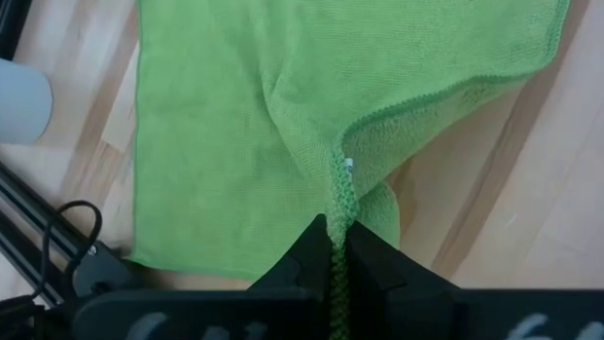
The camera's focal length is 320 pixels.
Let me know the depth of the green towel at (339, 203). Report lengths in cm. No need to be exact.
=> Approximately 10 centimetres.
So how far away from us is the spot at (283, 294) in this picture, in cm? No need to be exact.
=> The camera is 4 centimetres from the spot at (283, 294).
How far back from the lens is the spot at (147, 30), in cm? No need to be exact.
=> 33 centimetres from the camera.
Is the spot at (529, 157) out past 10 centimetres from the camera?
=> yes
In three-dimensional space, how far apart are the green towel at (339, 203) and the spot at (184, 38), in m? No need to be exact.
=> roughly 0.29 metres
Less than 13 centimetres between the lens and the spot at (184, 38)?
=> no
